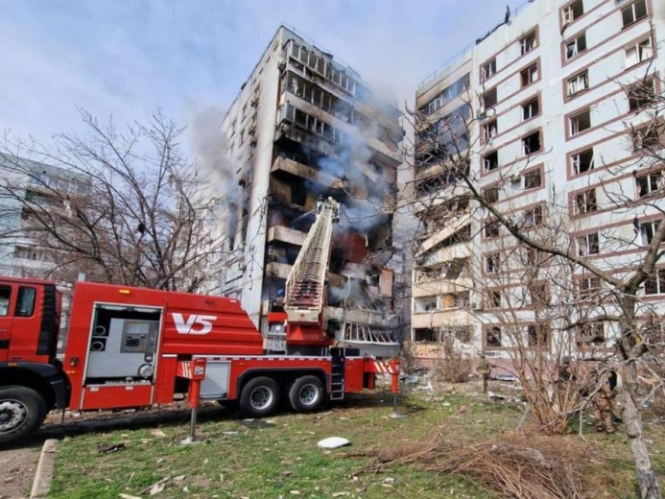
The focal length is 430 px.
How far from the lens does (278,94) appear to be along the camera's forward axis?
94.2 ft

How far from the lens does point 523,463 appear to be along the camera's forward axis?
4.62 meters

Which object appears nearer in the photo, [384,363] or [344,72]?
[384,363]

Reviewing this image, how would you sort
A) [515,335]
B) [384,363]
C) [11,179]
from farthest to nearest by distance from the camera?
[11,179] > [384,363] > [515,335]

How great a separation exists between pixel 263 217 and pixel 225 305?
714 inches

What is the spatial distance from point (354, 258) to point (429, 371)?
11.0 m

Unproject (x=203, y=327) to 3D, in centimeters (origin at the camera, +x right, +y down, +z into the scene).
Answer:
(-257, 157, 864)

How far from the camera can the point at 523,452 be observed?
15.5 feet

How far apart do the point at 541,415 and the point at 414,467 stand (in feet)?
13.1

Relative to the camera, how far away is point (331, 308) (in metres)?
25.5

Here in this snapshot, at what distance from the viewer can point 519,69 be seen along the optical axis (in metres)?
26.4

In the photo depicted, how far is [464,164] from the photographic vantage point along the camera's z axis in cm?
393

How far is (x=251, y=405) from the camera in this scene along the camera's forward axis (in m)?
8.68

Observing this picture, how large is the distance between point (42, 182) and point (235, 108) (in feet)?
92.0

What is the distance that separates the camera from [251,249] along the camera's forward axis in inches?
1069

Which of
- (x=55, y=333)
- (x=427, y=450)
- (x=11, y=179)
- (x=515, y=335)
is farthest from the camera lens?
(x=11, y=179)

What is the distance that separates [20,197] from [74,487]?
9437 mm

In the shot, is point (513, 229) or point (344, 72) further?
point (344, 72)

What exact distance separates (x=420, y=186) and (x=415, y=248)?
3.28 feet

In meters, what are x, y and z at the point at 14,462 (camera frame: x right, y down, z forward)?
(-4.15, 2.78, 5.73)

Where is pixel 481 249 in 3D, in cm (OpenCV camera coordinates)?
(355, -1, 1003)

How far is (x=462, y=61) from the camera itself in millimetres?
31378

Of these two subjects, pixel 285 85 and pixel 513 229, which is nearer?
pixel 513 229
